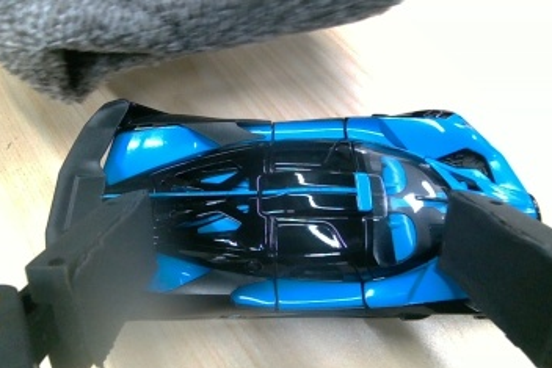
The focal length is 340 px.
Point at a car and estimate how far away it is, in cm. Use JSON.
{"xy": [300, 202], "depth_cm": 9.4}
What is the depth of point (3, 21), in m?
0.108
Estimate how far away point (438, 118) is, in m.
0.114
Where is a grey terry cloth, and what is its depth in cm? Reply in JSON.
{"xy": [61, 43], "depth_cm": 10.7}
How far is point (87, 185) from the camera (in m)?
0.102
